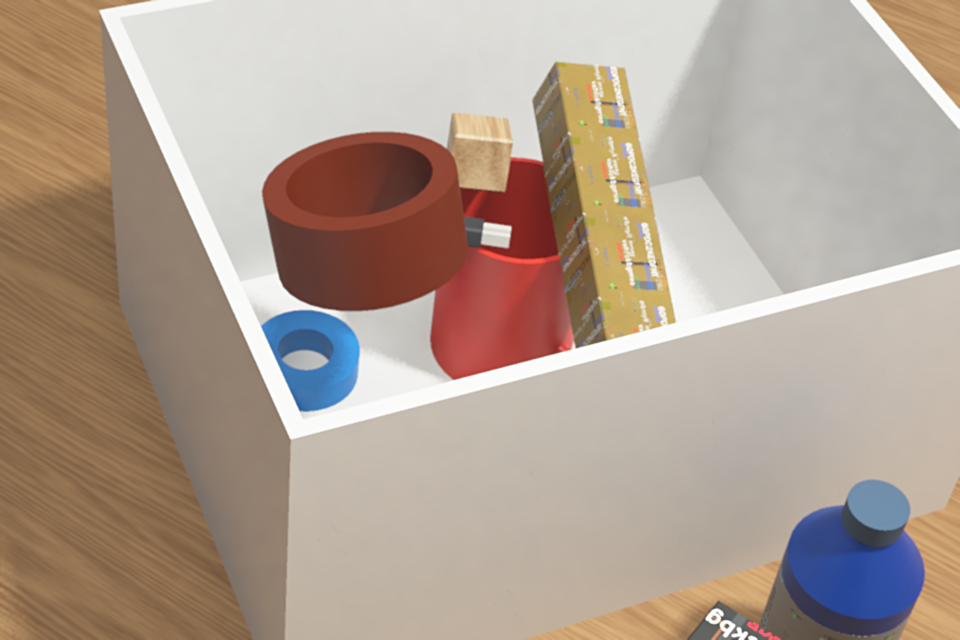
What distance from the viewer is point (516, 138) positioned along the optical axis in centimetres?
115.6

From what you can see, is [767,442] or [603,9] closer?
[767,442]

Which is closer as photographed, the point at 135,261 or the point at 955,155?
the point at 955,155

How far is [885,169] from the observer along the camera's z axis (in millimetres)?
1045

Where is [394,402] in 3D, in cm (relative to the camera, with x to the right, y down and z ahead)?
(-3.7, 3.5, 81.1)

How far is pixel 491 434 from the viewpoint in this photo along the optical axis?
0.848 m

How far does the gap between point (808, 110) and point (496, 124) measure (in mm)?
193

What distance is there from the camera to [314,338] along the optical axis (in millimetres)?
1108

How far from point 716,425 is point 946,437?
0.173 metres

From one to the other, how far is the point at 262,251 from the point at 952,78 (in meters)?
0.535

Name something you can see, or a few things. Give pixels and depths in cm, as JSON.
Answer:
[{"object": "block", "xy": [481, 150], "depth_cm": 103.4}]

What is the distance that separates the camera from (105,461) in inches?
41.37

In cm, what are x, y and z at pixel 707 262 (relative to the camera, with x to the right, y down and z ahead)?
(14.5, -3.7, 119.9)

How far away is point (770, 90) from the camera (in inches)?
44.96

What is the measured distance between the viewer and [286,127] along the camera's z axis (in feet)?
3.519

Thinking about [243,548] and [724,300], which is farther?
[724,300]

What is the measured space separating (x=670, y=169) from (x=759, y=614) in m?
0.338

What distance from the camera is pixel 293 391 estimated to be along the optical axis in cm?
107.2
